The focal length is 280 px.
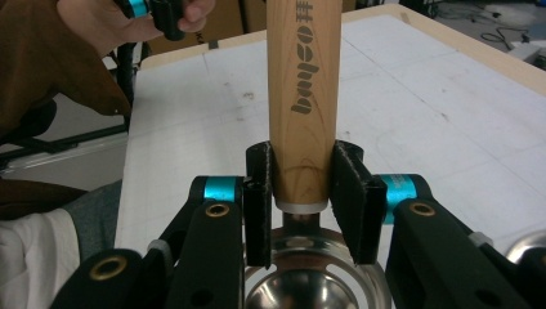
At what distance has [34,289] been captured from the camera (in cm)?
30.8

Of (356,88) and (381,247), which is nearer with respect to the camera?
(381,247)

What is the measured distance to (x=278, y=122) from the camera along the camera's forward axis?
8.2 centimetres

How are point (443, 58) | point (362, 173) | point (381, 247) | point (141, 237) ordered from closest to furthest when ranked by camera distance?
1. point (362, 173)
2. point (381, 247)
3. point (141, 237)
4. point (443, 58)

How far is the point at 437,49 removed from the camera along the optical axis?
44.9 centimetres

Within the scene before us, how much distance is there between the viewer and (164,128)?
373 mm

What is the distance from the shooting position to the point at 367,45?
0.484 metres

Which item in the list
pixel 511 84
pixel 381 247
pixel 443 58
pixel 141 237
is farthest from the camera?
pixel 443 58

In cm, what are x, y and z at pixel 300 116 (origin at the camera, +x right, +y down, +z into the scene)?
(0.8, -1.1, 8.1)

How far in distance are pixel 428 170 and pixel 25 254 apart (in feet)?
1.524

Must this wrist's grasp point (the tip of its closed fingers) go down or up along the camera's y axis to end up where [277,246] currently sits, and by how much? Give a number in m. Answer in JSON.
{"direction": "down", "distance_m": 0.023}

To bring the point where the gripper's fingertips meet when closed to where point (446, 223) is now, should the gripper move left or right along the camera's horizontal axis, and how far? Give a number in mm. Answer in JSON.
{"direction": "right", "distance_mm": 29}

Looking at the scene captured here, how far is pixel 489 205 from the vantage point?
24.1 centimetres

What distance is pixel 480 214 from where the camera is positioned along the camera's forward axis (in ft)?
0.772

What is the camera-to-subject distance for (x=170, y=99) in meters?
0.424

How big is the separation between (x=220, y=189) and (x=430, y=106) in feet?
1.163

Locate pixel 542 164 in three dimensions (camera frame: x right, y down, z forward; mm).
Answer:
(258, 10, 266)

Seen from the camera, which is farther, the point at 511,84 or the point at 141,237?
the point at 511,84

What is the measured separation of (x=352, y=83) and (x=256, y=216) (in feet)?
1.220

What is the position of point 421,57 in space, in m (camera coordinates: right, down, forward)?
(0.233, -0.152, 0.436)

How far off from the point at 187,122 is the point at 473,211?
0.330m

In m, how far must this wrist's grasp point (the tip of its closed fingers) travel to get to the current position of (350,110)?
0.268

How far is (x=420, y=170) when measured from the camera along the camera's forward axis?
27.6 cm

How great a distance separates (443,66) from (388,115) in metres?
0.155

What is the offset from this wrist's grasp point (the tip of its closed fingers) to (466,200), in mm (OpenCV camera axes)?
(163, 34, 134)

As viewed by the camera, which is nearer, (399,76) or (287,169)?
(287,169)

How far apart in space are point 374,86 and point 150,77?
0.370 metres
